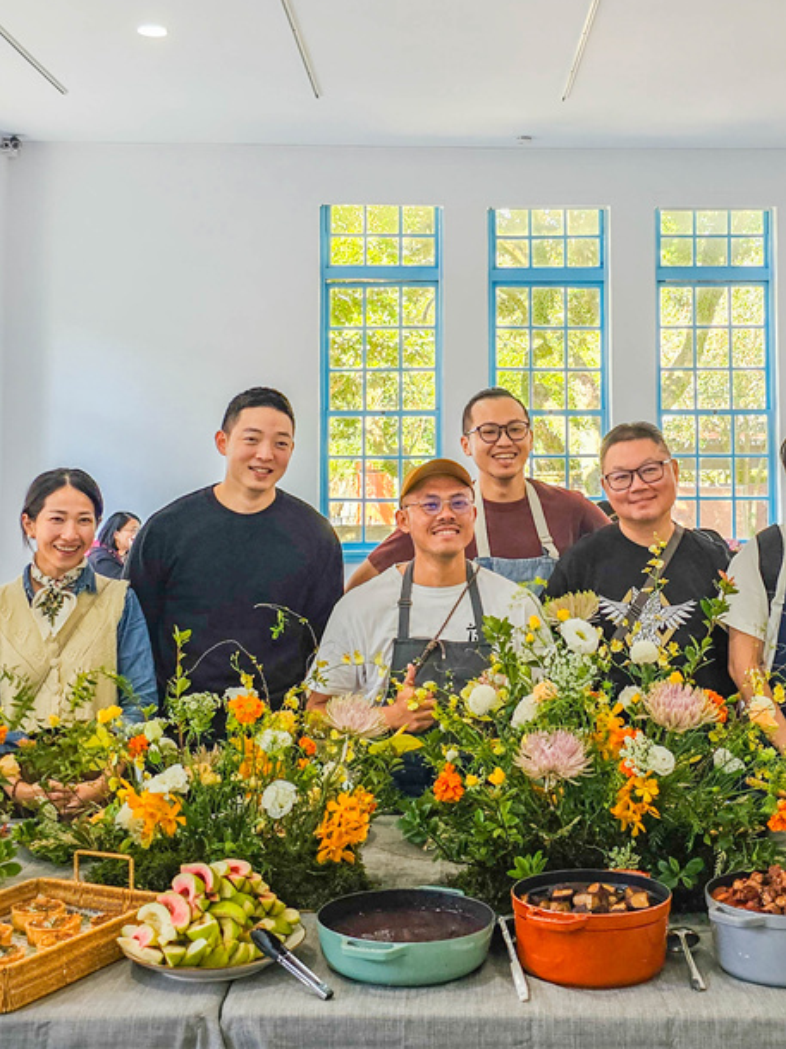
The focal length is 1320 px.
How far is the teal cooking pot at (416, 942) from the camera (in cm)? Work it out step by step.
Opposite edges: (319, 941), (494, 927)
Real size ≈ 25.0 cm
Apparent size = √((494 - 319)² + (941 - 927)²) = 176 px
Distance = focal length · real size / apparent size = 1320 · 25.0 / 176 = 187.5 cm
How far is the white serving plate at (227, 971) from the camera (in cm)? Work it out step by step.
Opposite edges: (120, 948), (305, 937)
Real size ≈ 25.8 cm
Apparent size = √((305 - 120)² + (948 - 937)²) = 185 px
Distance = focal length · real size / apparent size = 1320 · 25.8 / 185 = 184.1 cm
